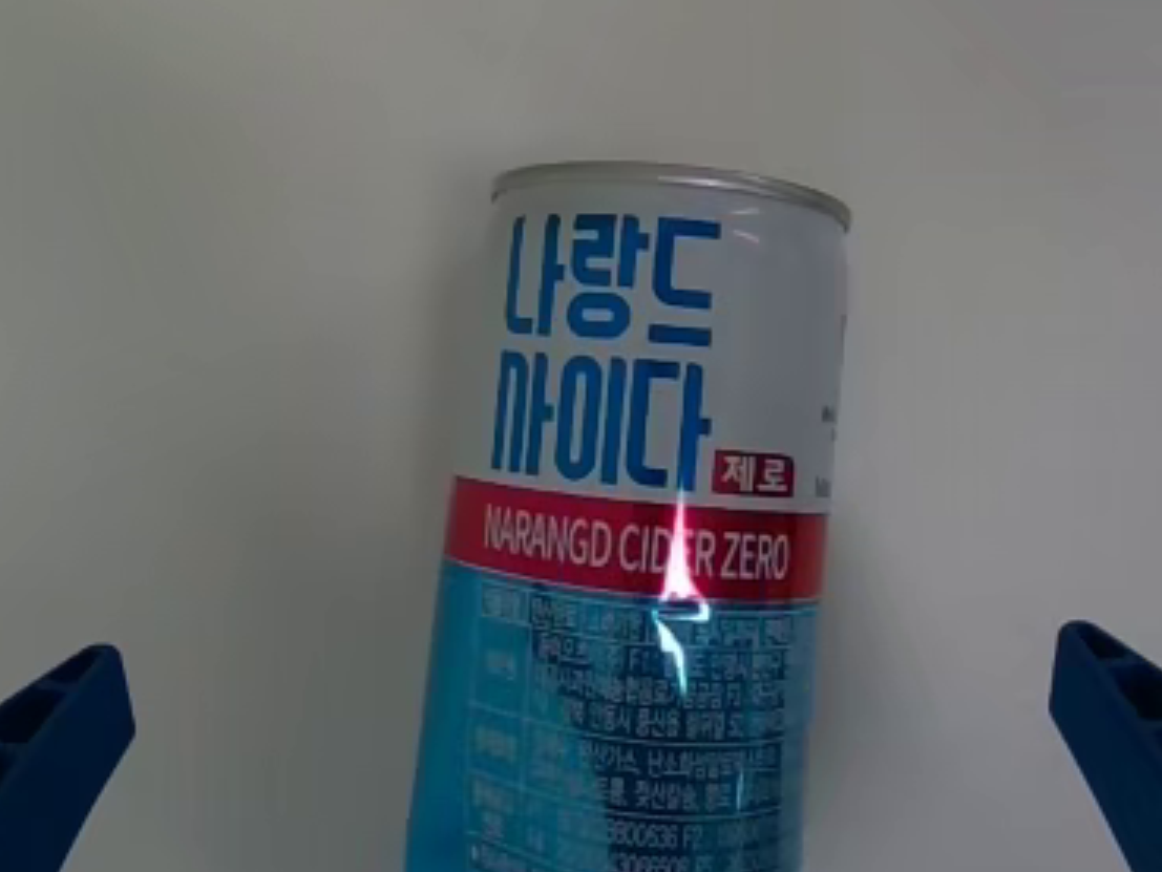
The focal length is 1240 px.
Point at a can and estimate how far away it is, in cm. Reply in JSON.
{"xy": [634, 709], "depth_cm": 14.9}
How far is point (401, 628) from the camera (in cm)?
19.3
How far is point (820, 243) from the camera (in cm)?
16.2
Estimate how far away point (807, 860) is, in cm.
19.0
